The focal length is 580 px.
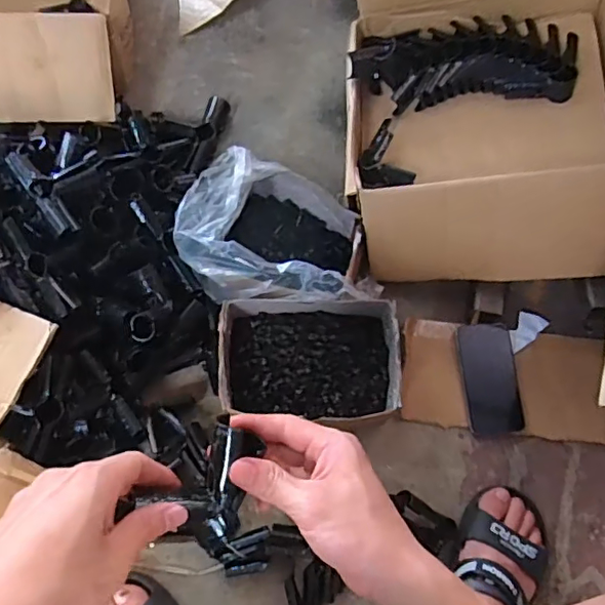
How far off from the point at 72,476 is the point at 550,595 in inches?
23.92

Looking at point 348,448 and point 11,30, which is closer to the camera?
point 348,448

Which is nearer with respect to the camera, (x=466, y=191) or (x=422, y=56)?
(x=466, y=191)

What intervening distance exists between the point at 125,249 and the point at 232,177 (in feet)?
0.523

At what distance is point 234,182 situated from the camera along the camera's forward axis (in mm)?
725

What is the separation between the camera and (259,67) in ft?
3.148

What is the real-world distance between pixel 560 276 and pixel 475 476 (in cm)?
27.5

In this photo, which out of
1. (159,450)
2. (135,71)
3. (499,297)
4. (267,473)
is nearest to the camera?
(267,473)

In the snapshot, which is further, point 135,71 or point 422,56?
point 135,71

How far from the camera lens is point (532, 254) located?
0.732 m

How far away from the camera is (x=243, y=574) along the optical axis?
642mm

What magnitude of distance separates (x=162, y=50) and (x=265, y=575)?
0.802m

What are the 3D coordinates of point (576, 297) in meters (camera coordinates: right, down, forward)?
(0.362, -0.002, 0.779)

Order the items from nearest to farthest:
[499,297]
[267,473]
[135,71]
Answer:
[267,473], [499,297], [135,71]

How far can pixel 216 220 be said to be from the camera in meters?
0.712

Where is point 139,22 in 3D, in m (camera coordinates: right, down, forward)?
(-0.264, -0.448, 0.980)

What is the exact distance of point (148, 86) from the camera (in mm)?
938

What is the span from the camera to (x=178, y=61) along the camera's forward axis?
3.144 ft

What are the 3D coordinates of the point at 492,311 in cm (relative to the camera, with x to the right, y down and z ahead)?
(24.7, 1.5, 76.2)

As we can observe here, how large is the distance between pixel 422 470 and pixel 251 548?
9.28 inches

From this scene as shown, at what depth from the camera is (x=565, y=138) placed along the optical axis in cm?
75.0

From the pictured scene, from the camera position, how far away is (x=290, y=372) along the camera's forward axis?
701mm

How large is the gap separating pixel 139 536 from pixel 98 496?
0.039 meters
